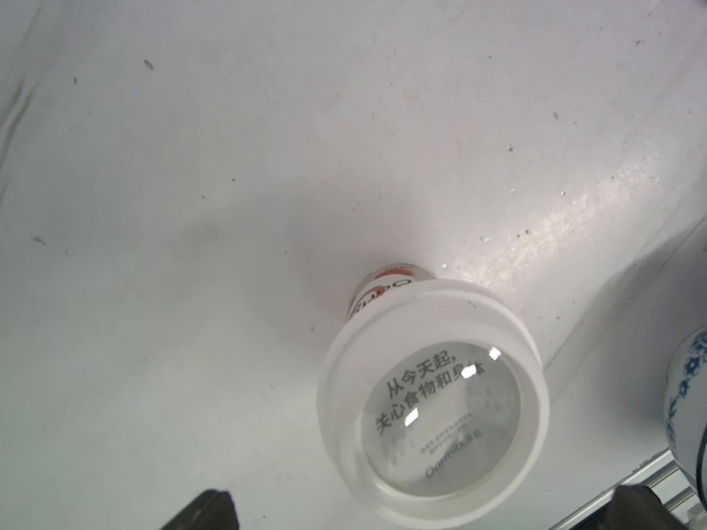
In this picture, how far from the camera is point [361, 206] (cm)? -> 17
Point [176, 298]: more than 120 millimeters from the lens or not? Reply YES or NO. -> YES
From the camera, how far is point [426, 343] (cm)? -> 10
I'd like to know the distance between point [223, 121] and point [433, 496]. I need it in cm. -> 14
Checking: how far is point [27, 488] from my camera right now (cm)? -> 18
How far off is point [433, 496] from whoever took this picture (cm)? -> 12
